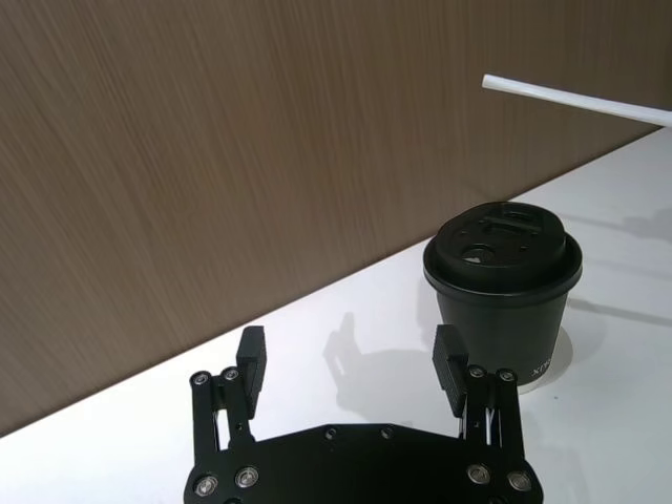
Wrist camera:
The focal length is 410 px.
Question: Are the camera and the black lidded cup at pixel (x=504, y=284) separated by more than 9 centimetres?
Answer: yes

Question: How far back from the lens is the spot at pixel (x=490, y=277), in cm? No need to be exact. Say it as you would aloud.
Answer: twenty-two centimetres

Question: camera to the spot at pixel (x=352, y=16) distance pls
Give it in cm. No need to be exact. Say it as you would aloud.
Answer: thirty-four centimetres

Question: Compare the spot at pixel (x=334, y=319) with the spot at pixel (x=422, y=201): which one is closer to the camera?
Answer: the spot at pixel (x=334, y=319)

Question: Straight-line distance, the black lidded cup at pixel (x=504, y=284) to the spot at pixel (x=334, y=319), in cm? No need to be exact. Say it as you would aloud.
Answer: nineteen centimetres

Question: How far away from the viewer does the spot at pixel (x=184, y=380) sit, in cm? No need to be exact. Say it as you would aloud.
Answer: thirty-five centimetres

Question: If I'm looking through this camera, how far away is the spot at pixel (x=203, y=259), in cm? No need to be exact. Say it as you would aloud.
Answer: thirty-six centimetres

